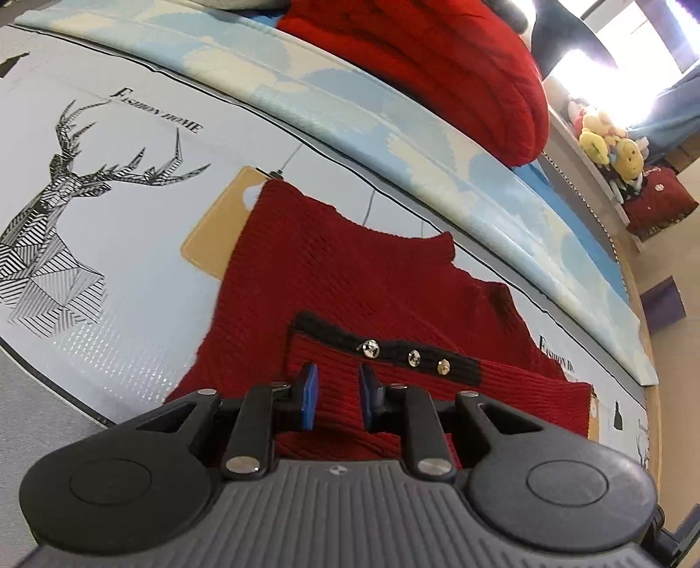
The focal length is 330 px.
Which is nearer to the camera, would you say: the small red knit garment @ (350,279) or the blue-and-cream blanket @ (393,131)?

small red knit garment

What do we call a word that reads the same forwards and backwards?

It is called a palindrome.

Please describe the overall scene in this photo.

A dark red knitted garment lies on a white printed mat that shows a deer drawing and some lettering. Behind it are a pale blue and cream patterned fabric and a bright red padded item, with soft toys near a bright window. Part of a dark gripper shows at the bottom.

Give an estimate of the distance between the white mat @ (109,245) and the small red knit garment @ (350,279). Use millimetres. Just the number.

179

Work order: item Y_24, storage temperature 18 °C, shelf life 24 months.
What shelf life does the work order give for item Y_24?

The shelf life given is 24 months.

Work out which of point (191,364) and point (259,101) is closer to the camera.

point (191,364)

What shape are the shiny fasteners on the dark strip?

The shiny fasteners are round.

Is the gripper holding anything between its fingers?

No, nothing is held.

